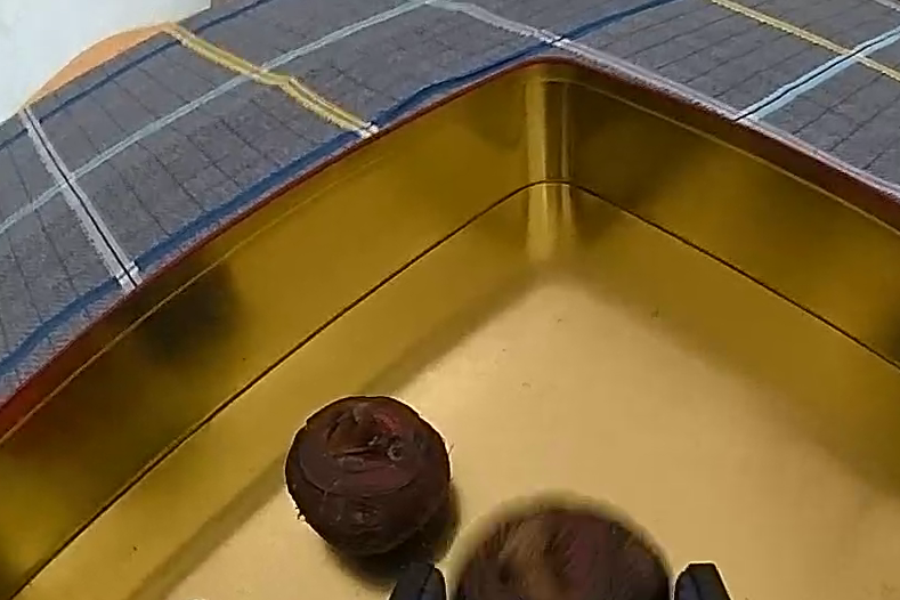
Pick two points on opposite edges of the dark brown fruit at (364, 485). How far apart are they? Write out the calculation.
Real span: about 3.3 cm
Endpoints: (317, 533), (427, 423)
Apparent span = sqrt((427 - 317)^2 + (533 - 423)^2) = 156 px
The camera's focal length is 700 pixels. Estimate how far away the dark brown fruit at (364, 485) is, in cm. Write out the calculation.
Distance = focal length * real span / apparent span = 700 * 3.3 / 156 = 14.8 cm
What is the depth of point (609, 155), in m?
0.20
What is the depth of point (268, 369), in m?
0.18
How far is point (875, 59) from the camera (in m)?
0.30
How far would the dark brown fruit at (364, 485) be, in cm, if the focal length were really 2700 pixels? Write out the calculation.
Distance = focal length * real span / apparent span = 2700 * 3.3 / 156 = 57.1 cm
